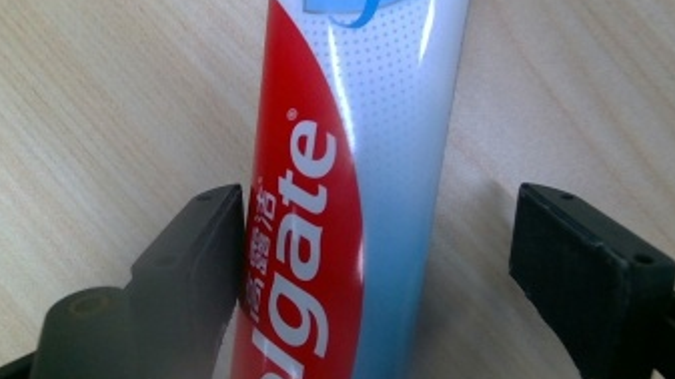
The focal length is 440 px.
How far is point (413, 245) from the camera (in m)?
0.088
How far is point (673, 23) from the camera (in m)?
0.110
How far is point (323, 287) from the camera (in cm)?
8.3
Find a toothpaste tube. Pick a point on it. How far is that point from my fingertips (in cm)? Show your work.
Where the fingertips would meet: pixel (374, 211), depth ≈ 11.2 cm
Toothpaste tube: pixel (367, 1), depth ≈ 8.8 cm
Forward = object depth - fingertip depth = 8.8 - 11.2 = -2.4 cm
Right of the fingertips ≈ -0.3 cm
Down from the fingertips ≈ -4.4 cm
Total distance = √(forward² + right² + down²) = √((-2.4)² + (-0.3)² + (-4.4)²) = 5.0 cm
